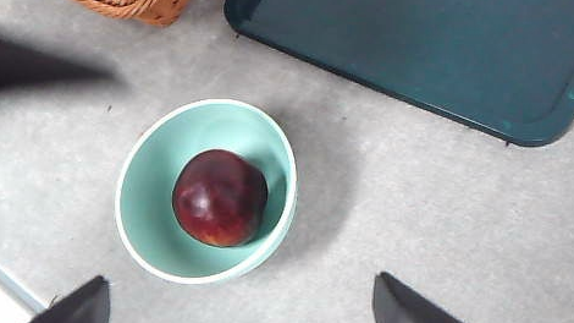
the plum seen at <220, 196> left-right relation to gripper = left
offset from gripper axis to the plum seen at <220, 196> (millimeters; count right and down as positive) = [-12, 68]
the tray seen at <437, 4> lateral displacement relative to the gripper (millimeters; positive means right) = 140
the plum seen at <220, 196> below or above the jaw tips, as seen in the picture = above
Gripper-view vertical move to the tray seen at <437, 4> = up
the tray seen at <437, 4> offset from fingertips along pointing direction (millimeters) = 298
